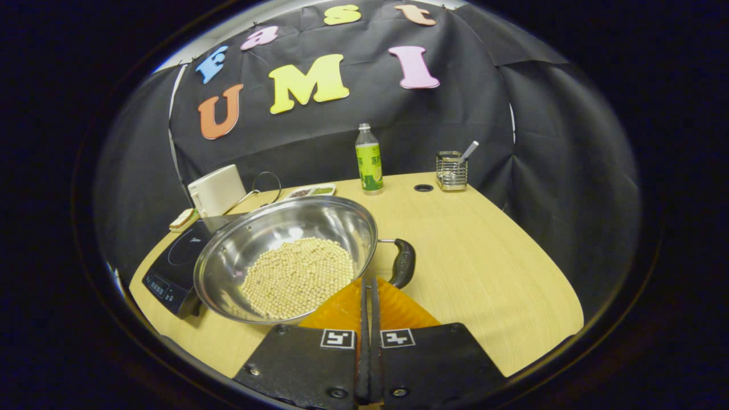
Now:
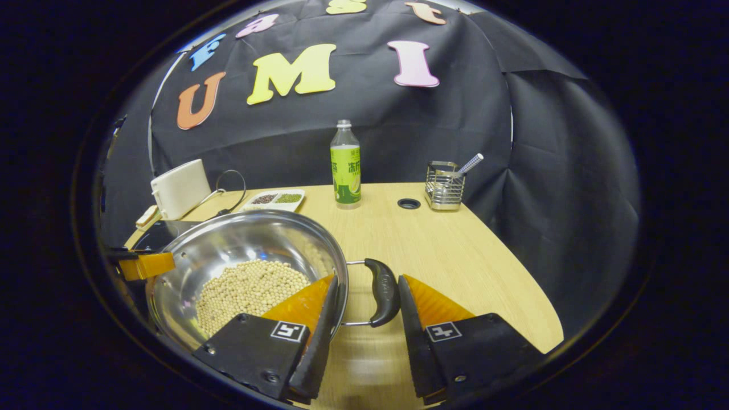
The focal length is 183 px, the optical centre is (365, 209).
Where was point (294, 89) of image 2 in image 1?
[312, 98]
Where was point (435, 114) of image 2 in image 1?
[441, 111]
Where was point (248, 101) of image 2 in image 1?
[272, 111]
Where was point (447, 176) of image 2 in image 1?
[452, 162]
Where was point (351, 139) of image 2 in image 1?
[371, 138]
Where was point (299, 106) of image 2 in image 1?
[319, 113]
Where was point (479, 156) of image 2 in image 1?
[475, 142]
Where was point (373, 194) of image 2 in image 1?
[393, 183]
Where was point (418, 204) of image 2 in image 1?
[431, 187]
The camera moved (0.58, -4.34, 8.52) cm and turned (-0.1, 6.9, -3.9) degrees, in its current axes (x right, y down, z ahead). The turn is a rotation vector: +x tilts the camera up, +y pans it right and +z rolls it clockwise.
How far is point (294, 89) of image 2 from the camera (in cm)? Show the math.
In image 1: (312, 98)
Lens distortion: too large to triangulate
Depth by eye ≈ 49.7 cm
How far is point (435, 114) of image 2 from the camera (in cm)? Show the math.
In image 1: (441, 111)
Lens distortion: too large to triangulate
Depth by eye ≈ 54.5 cm
